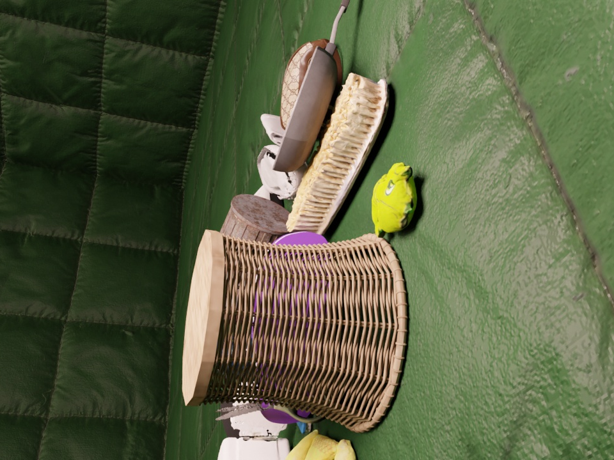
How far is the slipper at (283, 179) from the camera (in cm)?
99.4
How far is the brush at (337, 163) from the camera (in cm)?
78.3
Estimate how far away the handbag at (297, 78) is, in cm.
94.9
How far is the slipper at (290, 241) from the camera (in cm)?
84.5
